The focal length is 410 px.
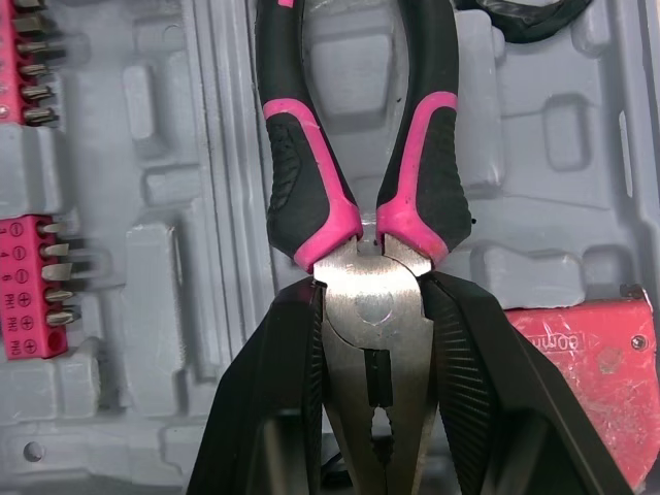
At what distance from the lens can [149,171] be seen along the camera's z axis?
0.478ft

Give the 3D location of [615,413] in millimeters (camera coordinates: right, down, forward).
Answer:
(81, 46, 115)

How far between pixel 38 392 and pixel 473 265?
153 millimetres

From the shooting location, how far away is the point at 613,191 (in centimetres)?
13.1

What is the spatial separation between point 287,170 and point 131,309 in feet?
0.266

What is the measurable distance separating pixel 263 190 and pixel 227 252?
24 mm

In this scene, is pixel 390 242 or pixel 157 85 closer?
pixel 390 242

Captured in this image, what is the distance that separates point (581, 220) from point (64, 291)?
17.8 cm

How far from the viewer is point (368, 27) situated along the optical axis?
13.4cm

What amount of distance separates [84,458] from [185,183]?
0.108 meters

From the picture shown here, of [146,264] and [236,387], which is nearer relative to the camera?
[236,387]

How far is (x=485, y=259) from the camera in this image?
0.125 m

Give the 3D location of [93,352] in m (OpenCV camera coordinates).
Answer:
(-0.083, 0.035, 0.140)

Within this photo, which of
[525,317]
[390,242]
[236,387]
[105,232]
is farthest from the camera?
[105,232]

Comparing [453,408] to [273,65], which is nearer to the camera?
[453,408]

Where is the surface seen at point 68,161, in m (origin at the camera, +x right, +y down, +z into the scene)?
(-0.096, -0.033, 0.146)

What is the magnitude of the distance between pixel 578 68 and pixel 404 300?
0.106m

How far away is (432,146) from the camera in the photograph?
9.1cm

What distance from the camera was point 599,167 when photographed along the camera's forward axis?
0.430 feet

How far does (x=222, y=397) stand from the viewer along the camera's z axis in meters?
0.064

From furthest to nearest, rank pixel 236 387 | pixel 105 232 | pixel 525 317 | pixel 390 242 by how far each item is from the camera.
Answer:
pixel 105 232 > pixel 525 317 > pixel 390 242 > pixel 236 387

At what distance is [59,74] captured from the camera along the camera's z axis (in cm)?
14.5

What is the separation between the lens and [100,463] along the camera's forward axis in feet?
0.482
